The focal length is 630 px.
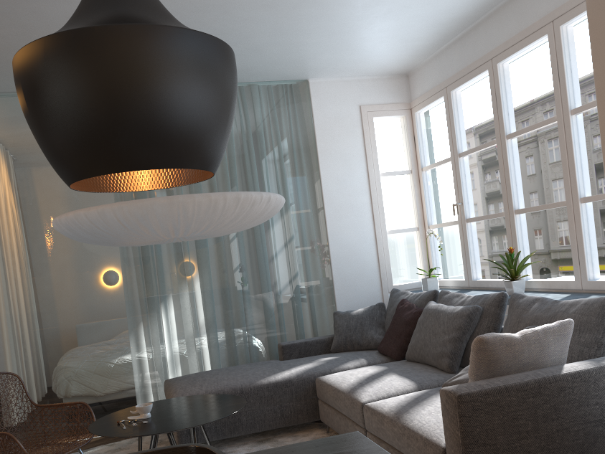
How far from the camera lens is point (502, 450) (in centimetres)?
236

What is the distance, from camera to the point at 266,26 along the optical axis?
14.2ft

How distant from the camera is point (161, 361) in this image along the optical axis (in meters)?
5.19

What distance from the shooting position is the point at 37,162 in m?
5.09

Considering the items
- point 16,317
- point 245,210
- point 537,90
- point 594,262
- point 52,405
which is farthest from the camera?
point 594,262

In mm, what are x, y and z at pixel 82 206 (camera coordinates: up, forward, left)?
(162, 5142, 1762)

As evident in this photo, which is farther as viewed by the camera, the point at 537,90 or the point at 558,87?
the point at 537,90

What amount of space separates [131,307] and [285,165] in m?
1.78

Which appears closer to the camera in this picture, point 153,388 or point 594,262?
point 153,388

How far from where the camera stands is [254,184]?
18.1 feet

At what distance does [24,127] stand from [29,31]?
129cm

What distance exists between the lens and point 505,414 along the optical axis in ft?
7.79

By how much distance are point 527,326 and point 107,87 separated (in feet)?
9.06

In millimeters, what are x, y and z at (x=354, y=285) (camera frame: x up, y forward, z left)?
(-522, 5664, -470)

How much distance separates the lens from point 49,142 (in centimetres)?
113

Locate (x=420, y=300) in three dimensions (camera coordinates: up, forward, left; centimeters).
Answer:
(-54, 467, -87)

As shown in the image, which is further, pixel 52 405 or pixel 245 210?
pixel 52 405

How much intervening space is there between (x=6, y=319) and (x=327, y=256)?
2.66 m

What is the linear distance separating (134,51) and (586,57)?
27.8m

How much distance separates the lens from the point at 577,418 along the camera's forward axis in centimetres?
245

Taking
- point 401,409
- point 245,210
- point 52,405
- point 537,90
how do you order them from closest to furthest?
point 401,409 < point 245,210 < point 52,405 < point 537,90

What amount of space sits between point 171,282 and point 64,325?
90 cm

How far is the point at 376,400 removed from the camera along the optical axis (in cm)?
343
